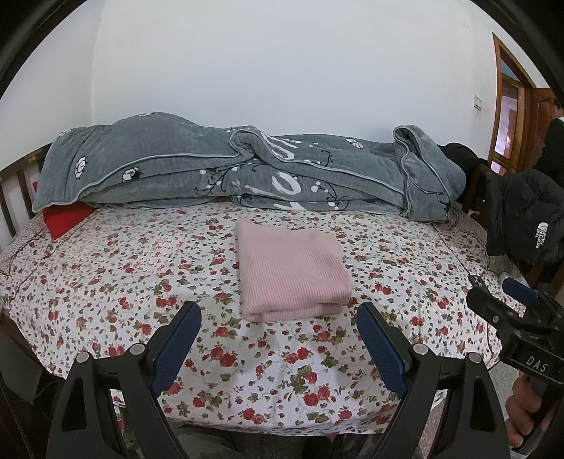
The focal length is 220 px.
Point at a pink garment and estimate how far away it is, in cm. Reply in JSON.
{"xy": [287, 272], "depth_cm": 36.9}
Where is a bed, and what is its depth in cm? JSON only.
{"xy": [105, 268], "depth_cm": 40.3}
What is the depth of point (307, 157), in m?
0.708
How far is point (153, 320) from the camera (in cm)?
31.8
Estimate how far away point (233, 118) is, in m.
0.835
